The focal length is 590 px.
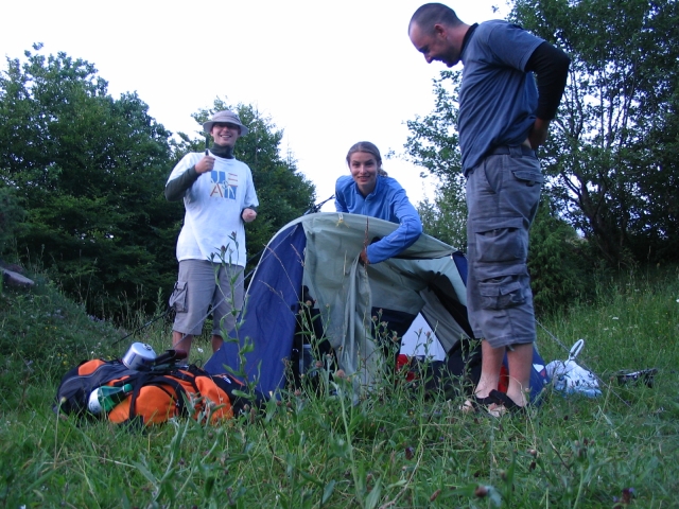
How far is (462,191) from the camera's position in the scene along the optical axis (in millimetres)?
11930

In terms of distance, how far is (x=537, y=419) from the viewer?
2.04 m

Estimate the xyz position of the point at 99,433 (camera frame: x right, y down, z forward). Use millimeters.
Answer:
(-825, 613, 2037)

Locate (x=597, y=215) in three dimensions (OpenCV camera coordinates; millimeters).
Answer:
(4681, -702, 10758)

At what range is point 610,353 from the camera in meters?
3.88

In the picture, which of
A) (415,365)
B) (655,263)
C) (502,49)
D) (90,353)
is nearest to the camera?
(502,49)

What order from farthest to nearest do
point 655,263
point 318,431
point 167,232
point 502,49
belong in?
point 167,232
point 655,263
point 502,49
point 318,431

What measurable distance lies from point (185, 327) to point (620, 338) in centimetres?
311

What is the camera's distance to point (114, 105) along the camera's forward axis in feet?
56.9

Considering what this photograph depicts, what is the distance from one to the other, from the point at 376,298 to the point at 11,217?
14.8 ft

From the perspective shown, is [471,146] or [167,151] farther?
[167,151]

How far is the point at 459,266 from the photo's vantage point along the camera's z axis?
133 inches

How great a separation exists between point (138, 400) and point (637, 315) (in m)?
4.26

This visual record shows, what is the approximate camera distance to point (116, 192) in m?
14.3

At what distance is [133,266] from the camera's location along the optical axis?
43.8 ft

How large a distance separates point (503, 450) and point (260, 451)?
730mm

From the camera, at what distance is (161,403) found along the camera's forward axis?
2.29 metres

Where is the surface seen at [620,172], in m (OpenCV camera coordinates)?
(4.75, -1.39, 10.04)

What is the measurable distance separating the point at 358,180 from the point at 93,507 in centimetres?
239

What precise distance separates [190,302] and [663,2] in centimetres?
1037

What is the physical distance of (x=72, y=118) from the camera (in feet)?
47.5

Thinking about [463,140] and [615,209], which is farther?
[615,209]

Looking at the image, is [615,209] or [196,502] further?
[615,209]
